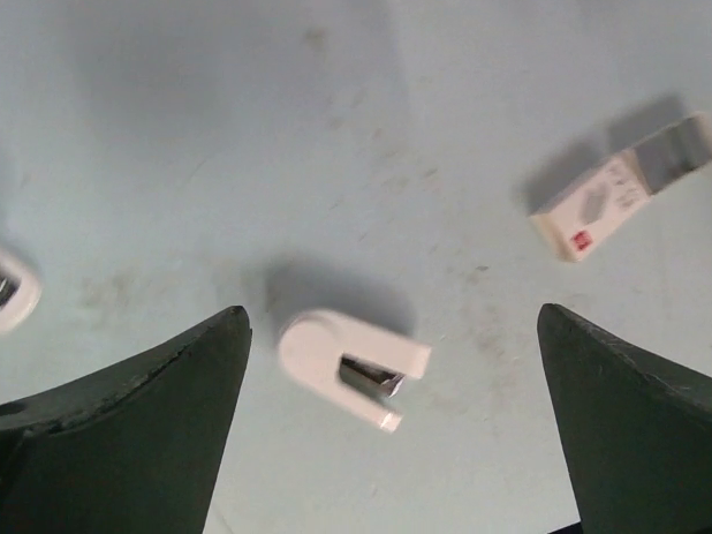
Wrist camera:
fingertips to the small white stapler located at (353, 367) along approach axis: 19 mm
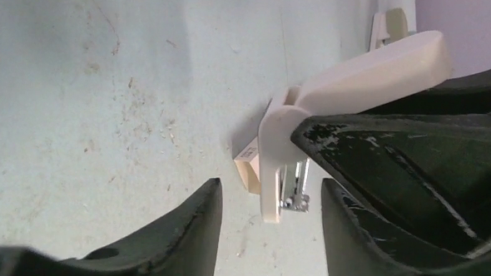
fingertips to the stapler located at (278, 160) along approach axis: 10 mm
